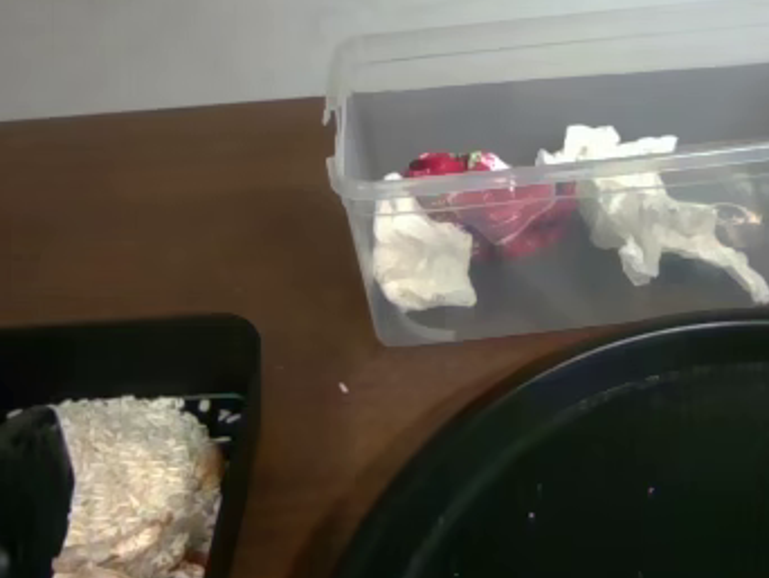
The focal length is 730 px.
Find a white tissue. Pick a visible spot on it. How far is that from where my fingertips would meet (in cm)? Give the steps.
Where the fingertips would meet: pixel (421, 445), depth ≈ 9.5 cm
White tissue: pixel (423, 248), depth ≈ 31.4 cm
Ahead = object depth - fingertip depth = 31.4 - 9.5 = 21.9 cm
Right of the fingertips ≈ -0.1 cm
Down from the fingertips ≈ -0.7 cm
Total distance = √(ahead² + right² + down²) = √(21.9² + (-0.1)² + (-0.7)²) = 21.9 cm
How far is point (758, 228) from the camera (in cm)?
32.4
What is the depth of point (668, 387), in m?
0.317
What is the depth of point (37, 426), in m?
0.089
